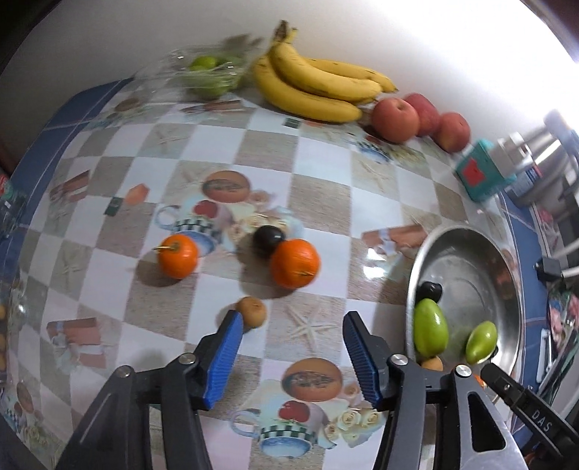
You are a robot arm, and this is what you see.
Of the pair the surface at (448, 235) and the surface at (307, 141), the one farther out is the surface at (307, 141).
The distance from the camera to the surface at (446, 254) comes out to 228 millimetres.
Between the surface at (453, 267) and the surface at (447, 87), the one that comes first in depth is the surface at (453, 267).
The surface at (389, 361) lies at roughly 70 millimetres from the camera.
